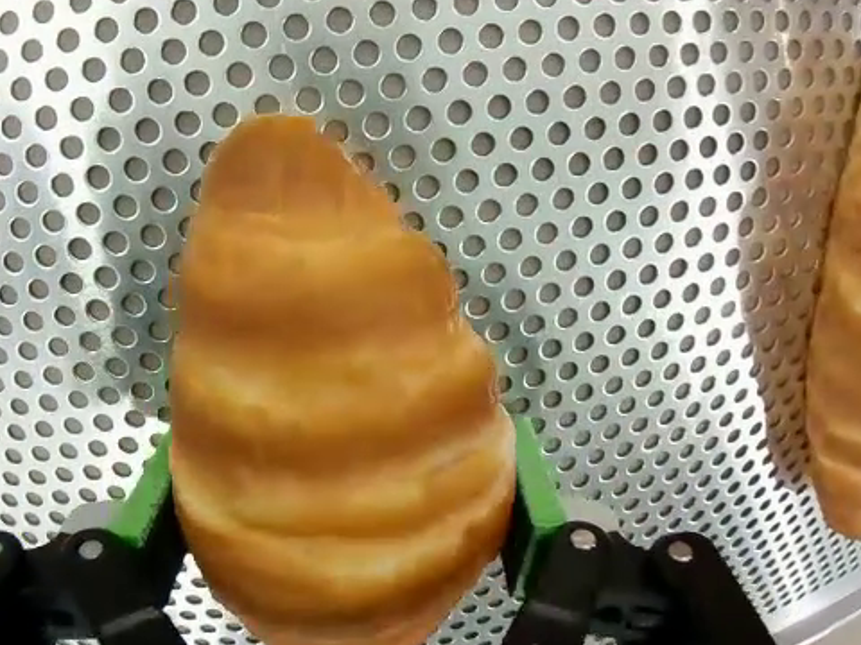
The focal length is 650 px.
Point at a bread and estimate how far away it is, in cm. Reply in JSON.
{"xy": [341, 455], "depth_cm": 9.4}
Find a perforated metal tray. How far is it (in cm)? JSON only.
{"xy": [589, 34], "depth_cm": 11.9}
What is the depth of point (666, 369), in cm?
14.8
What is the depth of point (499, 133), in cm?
12.5
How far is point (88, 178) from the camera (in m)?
0.123
